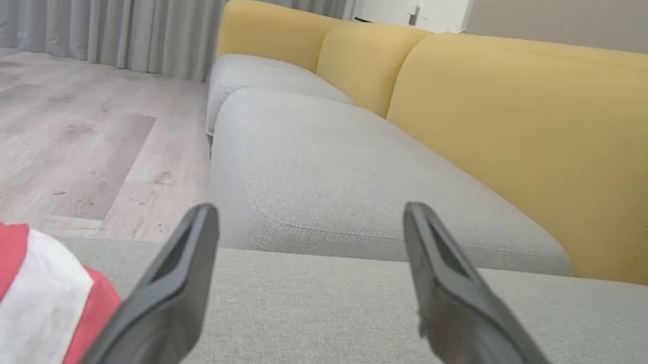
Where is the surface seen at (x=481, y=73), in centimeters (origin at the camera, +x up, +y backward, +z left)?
(28.0, -121.7, -40.5)

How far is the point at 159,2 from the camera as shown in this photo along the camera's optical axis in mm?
3275

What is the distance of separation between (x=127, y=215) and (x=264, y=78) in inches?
33.70

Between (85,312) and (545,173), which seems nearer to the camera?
(85,312)

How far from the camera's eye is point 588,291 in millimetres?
557

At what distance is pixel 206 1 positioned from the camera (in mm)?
3342

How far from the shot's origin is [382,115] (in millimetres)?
1788

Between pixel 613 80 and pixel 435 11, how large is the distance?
1.426m

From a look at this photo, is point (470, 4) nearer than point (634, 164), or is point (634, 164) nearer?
point (634, 164)

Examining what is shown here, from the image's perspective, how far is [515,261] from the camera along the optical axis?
739 millimetres

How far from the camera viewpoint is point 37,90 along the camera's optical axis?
2243 mm

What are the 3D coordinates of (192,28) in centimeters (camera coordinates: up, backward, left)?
(113.4, -338.2, 96.5)

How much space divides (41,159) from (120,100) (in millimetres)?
1006

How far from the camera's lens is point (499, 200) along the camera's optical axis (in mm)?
946

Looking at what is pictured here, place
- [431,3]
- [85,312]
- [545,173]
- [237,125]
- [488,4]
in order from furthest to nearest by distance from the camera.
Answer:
[431,3]
[488,4]
[237,125]
[545,173]
[85,312]

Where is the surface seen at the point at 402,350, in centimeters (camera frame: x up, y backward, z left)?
(-12.3, -34.1, -5.7)

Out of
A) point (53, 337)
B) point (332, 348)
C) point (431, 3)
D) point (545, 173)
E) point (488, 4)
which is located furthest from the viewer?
point (431, 3)

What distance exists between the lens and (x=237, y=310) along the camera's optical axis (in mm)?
344

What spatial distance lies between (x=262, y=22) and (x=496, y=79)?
6.090 ft

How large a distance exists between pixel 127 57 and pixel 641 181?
132.34 inches

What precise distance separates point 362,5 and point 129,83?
1628mm

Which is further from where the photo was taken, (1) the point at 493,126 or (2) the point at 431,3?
(2) the point at 431,3

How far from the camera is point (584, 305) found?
0.508 metres
